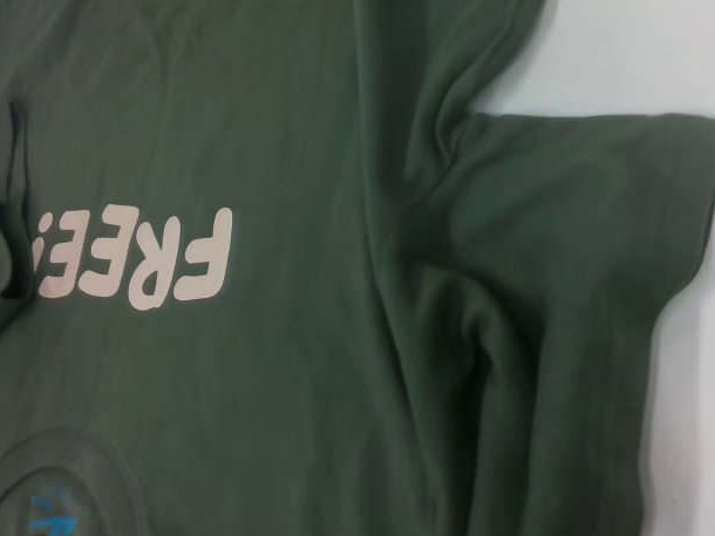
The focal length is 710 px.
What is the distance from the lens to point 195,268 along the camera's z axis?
14.24 inches

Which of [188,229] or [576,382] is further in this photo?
[188,229]

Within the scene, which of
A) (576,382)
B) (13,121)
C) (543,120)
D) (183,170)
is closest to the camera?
(576,382)

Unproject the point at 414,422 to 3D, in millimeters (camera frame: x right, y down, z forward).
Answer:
(21, 58, 263)

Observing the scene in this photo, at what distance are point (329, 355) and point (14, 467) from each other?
21.6cm

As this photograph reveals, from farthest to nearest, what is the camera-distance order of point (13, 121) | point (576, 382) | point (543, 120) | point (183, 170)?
point (13, 121)
point (183, 170)
point (543, 120)
point (576, 382)

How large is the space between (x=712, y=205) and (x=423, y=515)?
0.143m

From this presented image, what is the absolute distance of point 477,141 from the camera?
28.5 centimetres

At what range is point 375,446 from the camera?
0.273 meters

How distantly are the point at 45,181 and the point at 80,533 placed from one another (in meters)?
0.224

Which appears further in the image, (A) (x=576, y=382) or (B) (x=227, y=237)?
(B) (x=227, y=237)

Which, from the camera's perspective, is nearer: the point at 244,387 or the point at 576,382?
the point at 576,382

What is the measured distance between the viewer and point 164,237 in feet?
1.251

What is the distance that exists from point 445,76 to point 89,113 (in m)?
0.259

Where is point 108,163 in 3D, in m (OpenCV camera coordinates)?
(-0.148, -0.062, 0.429)

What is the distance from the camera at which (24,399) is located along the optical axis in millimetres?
411

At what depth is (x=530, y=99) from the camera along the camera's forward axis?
0.284m

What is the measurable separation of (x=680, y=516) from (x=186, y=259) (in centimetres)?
25.3

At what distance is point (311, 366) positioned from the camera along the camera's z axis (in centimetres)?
30.2

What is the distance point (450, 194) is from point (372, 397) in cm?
8.7

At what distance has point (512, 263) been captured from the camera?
0.261 m

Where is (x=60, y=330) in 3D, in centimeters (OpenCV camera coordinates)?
(-16.9, 3.5, 41.1)

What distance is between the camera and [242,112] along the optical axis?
1.228 feet
